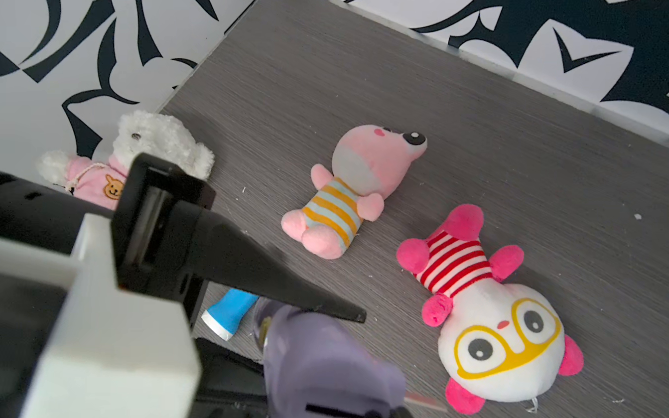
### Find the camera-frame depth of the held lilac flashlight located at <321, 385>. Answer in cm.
~9.3 cm

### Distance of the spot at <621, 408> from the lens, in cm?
~36.4 cm

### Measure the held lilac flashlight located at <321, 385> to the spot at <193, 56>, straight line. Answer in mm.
~759 mm

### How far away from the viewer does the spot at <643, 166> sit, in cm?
~46.7 cm

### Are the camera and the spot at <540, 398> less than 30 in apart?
Yep

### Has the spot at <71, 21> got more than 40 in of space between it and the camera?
Nope

